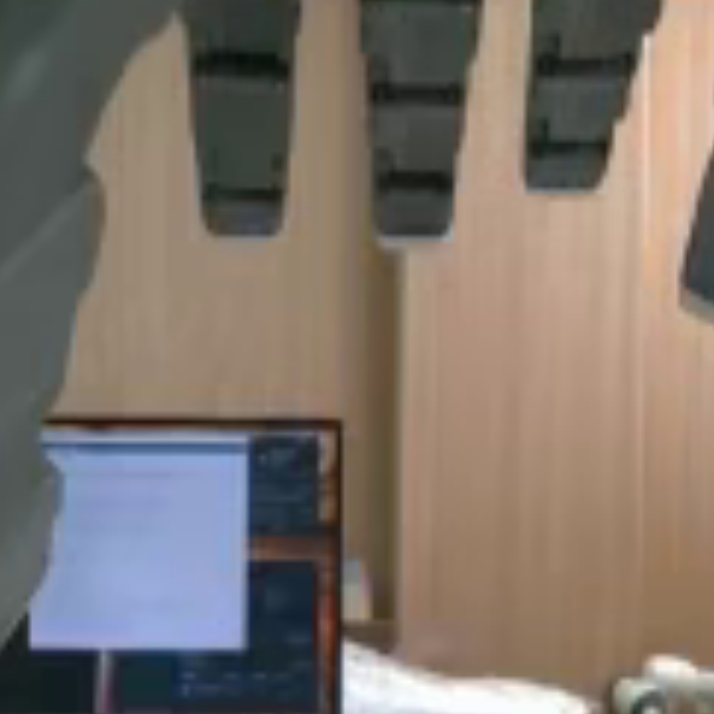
What's the distance between the surface at <628, 168> and the surface at <510, 404>, in feet? Digits only. 2.5
Given the surface at <150, 551> and the surface at <534, 616>, return the one closer to the camera. surface at <150, 551>
How far is the surface at <227, 404> from where the picture was taken, in feet? Digits only. 8.8
